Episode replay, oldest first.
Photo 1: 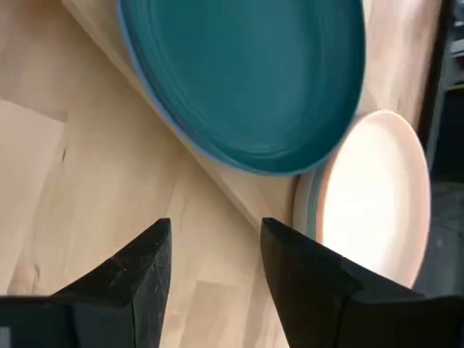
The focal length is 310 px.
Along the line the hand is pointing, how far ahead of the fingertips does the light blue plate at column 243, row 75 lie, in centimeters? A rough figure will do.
11
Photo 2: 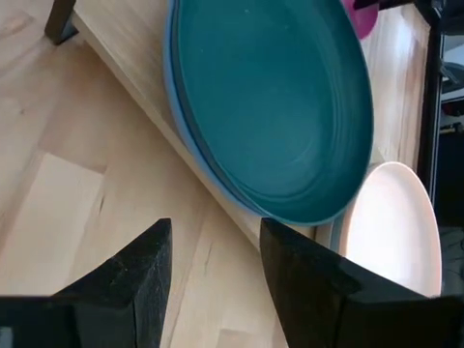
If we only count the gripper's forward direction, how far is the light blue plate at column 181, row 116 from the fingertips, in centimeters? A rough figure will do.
7
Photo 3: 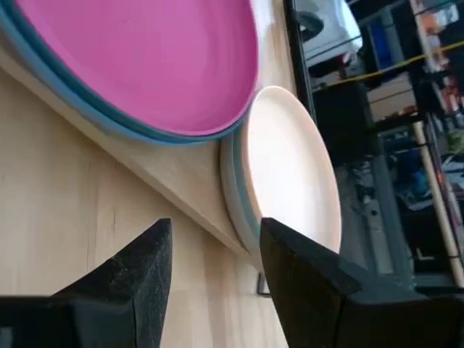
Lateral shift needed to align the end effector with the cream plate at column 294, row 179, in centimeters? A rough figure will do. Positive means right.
10
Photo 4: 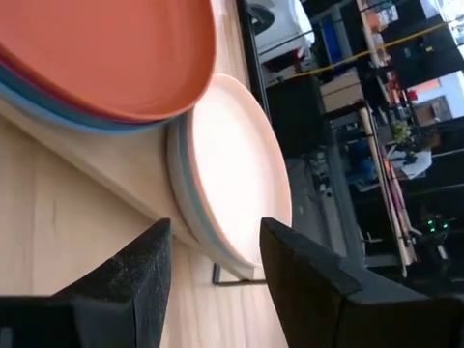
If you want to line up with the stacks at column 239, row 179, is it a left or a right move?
right
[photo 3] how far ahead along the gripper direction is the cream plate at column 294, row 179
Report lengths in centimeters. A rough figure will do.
21
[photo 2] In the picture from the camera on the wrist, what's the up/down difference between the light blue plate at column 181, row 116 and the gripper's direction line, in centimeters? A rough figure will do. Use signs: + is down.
-3
